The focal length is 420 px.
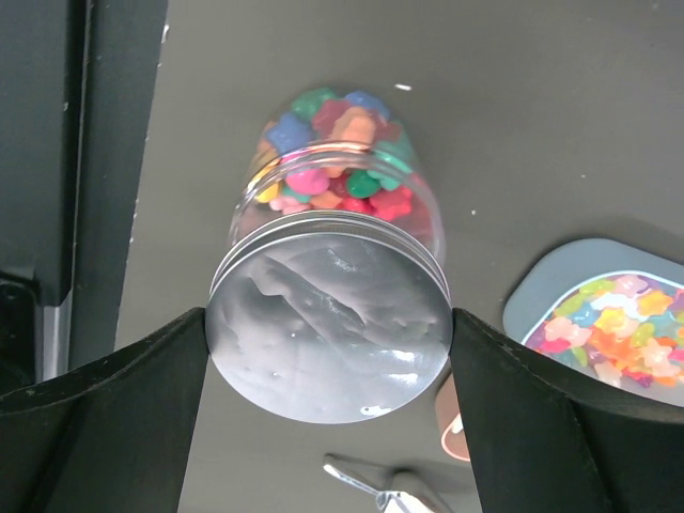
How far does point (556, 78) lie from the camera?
21.4 centimetres

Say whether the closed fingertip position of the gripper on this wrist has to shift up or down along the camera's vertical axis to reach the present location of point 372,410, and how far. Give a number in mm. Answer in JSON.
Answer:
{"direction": "down", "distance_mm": 35}

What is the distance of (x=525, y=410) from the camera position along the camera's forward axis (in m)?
0.087

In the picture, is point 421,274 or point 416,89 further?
point 416,89

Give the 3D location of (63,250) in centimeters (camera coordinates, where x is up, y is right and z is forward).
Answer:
(0.6, -18.3, 27.2)

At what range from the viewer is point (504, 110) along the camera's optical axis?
22.3cm

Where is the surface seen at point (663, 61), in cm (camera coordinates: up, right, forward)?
(10.0, 16.3, 21.0)

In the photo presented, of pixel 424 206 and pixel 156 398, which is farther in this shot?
pixel 424 206

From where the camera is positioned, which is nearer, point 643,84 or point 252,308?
point 252,308

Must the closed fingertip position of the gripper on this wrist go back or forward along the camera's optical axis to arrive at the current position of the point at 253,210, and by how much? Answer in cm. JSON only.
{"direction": "forward", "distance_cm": 6.2}

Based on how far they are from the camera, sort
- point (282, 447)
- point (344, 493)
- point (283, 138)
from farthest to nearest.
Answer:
point (344, 493) → point (282, 447) → point (283, 138)

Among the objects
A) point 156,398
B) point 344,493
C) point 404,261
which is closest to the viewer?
point 156,398

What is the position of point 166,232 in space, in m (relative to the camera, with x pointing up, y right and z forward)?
(0.017, -0.111, 0.263)

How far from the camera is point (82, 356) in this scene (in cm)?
34.6

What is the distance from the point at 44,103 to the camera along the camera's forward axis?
21.4 centimetres

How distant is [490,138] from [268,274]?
165 mm

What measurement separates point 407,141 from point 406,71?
1.37 inches

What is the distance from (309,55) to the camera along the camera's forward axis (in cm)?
20.5

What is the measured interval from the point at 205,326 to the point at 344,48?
15.0 cm

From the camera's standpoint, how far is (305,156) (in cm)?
18.9

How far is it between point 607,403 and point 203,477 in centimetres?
46.7

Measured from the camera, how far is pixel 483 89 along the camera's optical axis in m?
0.216

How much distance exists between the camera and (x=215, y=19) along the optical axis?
0.195 metres

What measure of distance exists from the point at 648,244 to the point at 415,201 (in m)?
0.181

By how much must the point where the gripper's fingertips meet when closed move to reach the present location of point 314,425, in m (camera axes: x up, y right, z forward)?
(-0.135, -0.022, 0.241)

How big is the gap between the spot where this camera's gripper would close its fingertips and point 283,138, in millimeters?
97

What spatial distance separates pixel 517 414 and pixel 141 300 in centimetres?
27.3
